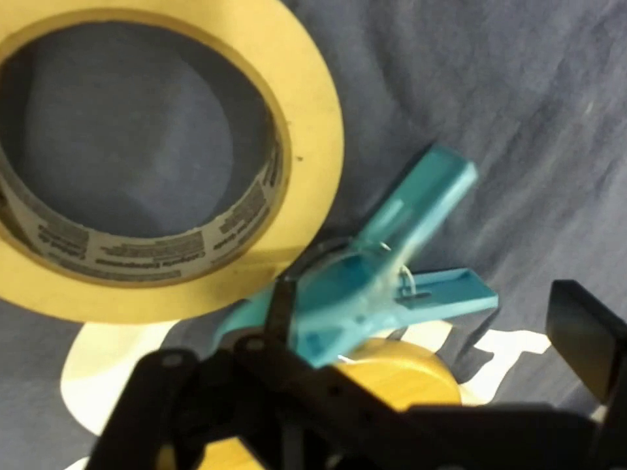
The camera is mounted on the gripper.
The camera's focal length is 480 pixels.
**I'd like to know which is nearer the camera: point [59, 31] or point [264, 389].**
point [264, 389]

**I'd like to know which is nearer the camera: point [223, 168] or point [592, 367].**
point [592, 367]

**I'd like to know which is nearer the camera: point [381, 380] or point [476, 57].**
point [476, 57]

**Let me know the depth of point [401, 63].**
15.4 centimeters

